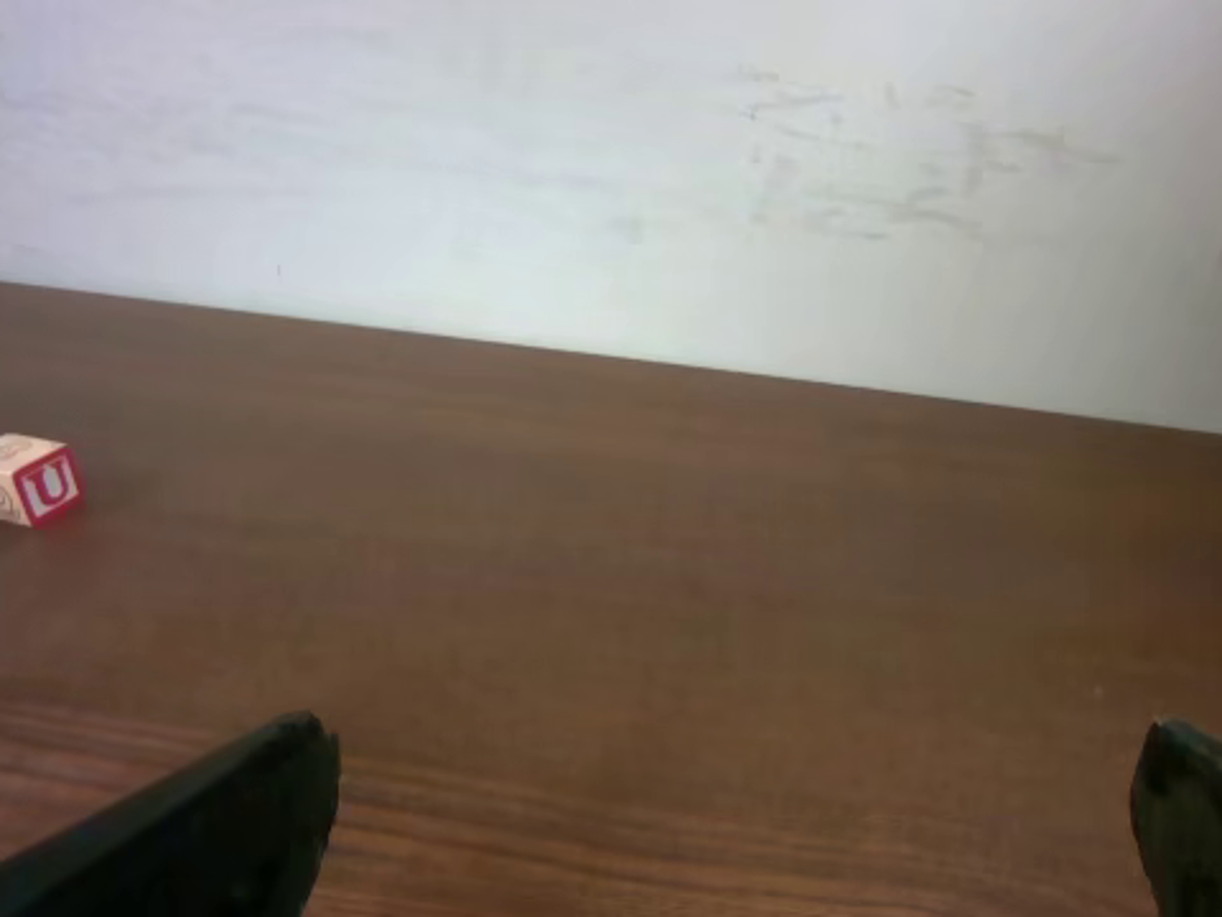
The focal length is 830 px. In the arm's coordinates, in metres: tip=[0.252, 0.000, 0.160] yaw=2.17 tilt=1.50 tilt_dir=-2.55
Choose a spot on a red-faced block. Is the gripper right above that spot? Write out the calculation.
Red-faced block: at (16, 472)
Going straight down, the gripper lands: below the image
Error right in the image ≈ -0.310 m
Error up in the image ≈ 0.250 m
Image right, in the arm's axes = (cos(yaw), sin(yaw)) = (cos(2.17), sin(2.17)) = (-0.564, 0.826)
Image up, in the arm's axes = (-sin(yaw), cos(yaw)) = (-0.826, -0.564)
Move = error right × image right + error up × image up = -0.310 × (-0.564, 0.826) + 0.250 × (-0.826, -0.564) = (-0.032, -0.397) m
Target = tip + move = (0.252, 0.000) + (-0.032, -0.397) = (0.220, -0.397) m
Distance to move = √((-0.032)² + (-0.397)²) = 0.398 m
Lined up (within 0.02 m)? 0.398 ≥ 0.02, so no
